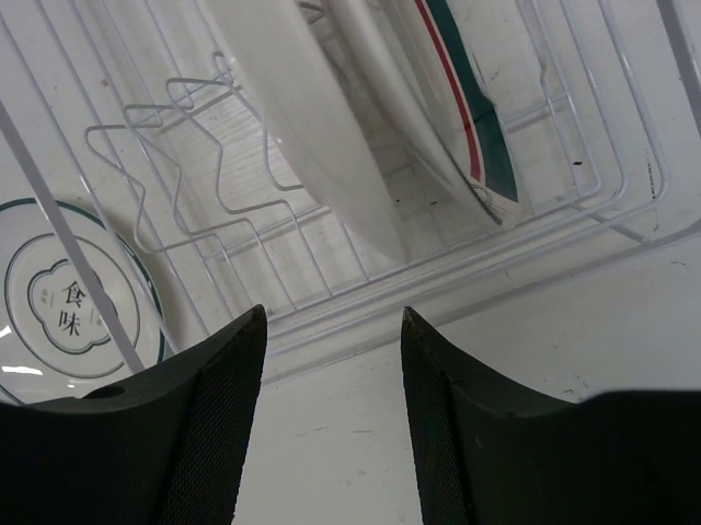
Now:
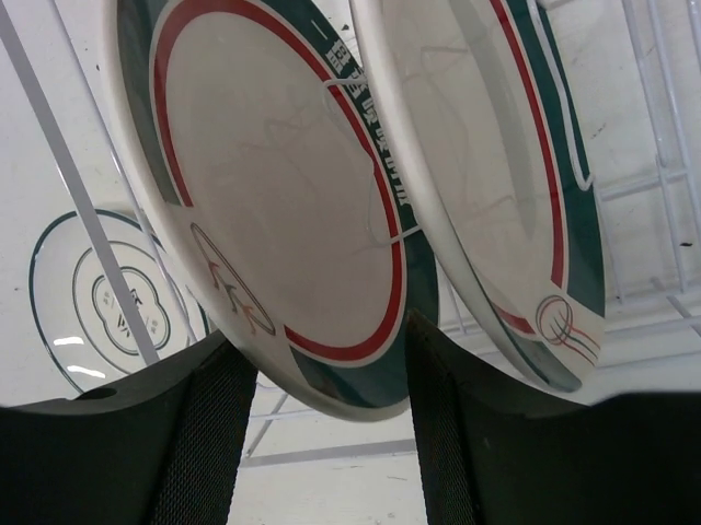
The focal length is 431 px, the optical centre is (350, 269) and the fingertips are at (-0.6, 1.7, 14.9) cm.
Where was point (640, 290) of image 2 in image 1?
[549, 209]
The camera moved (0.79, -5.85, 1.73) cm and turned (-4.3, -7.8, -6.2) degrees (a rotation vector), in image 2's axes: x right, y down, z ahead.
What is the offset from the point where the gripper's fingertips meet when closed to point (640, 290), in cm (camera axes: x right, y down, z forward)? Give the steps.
In image 1: (549, 209)
Lens distortion: small
Without the rotation = (549, 209) rotated by (4.3, 7.8, 6.2) degrees = (636, 197)
Disparity in y = 197 - 290 = -93 px
Pixels from centre = 197 - 269 = -72 px
Depth = (focal length × move down - pixels from centre × move ahead) / disparity = (431 × (-5.85) - (-72) × 1.73) / (-93) = (-2521.35 - (-124.56)) / (-93) = -2396.79 / (-93) = 25.8 cm
Right of the camera ≈ 17.6 cm
Down from the camera ≈ 1.3 cm
Offset = (right, down, depth) - fingertips = (17.6, 1.3, 25.8) - (-0.6, 1.7, 14.9) = (18.2, -0.4, 10.9) cm
Is that point where the fingertips would close? no
